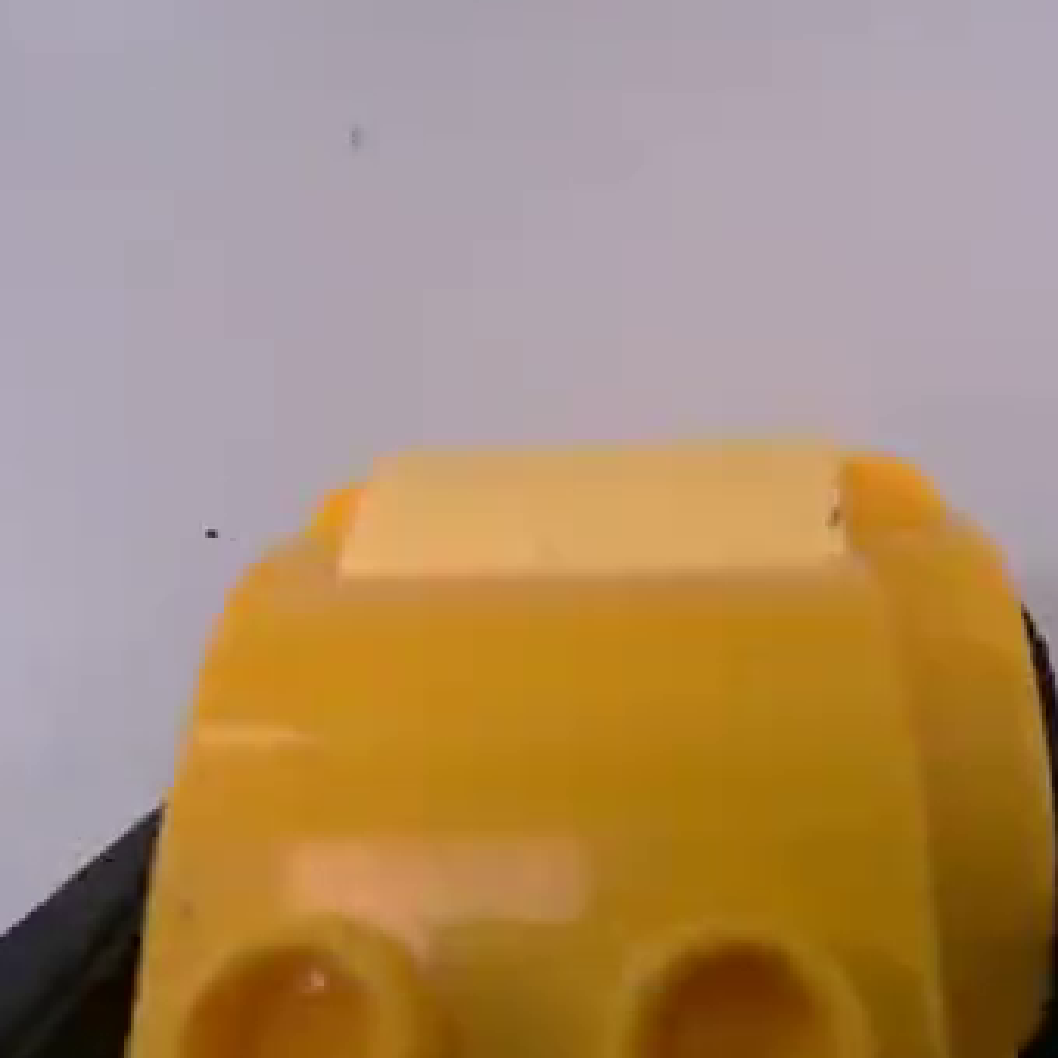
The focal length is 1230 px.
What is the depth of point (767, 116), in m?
0.138
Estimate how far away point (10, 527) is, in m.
0.125
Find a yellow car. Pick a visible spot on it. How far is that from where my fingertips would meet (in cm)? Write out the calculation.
Where the fingertips would meet: at (635, 850), depth ≈ 9.5 cm
Yellow car: at (561, 729), depth ≈ 6.4 cm
Ahead = object depth - fingertip depth = 6.4 - 9.5 = -3.1 cm
Right of the fingertips ≈ -0.4 cm
Down from the fingertips ≈ -1.8 cm
Distance = √(ahead² + right² + down²) = √((-3.1)² + (-0.4)² + (-1.8)²) = 3.6 cm
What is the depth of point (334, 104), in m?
0.145
